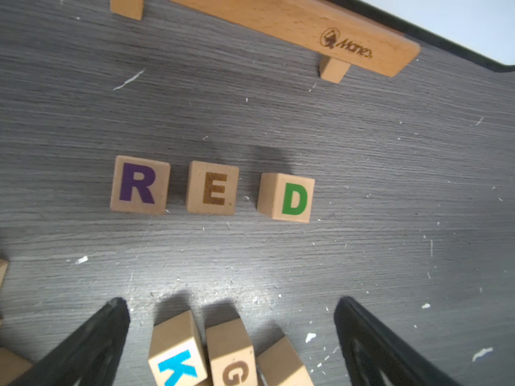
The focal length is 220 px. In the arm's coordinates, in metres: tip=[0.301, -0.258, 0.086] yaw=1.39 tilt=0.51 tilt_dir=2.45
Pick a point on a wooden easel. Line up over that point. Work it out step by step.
Wooden easel: at (298, 30)
Where the gripper would land: (202, 257)
Error right in the image: about 0.047 m
Error up in the image: about 0.132 m
Image right, in the arm's axes = (cos(yaw), sin(yaw)) = (cos(1.39), sin(1.39)) = (0.180, 0.984)
Image up, in the arm's axes = (-sin(yaw), cos(yaw)) = (-0.984, 0.180)
Move = error right * image right + error up * image up = 0.047 * (0.180, 0.984) + 0.132 * (-0.984, 0.180) = (-0.121, 0.070) m
New position = tip + move = (0.301, -0.258) + (-0.121, 0.070) = (0.180, -0.188) m
Distance to move = sqrt((-0.121)^2 + 0.070^2) = 0.140 m
Already lined up (within 0.02 m)? 0.140 >= 0.02, so no
